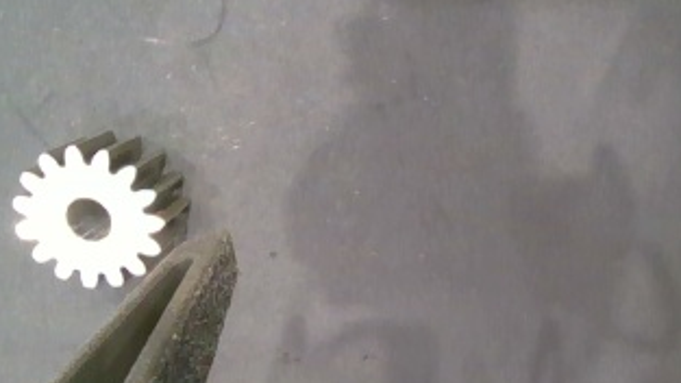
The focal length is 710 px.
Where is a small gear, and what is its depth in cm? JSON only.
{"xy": [105, 205], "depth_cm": 23.8}
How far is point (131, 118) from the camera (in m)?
0.257
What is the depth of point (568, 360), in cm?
29.8
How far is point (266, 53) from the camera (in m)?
0.250
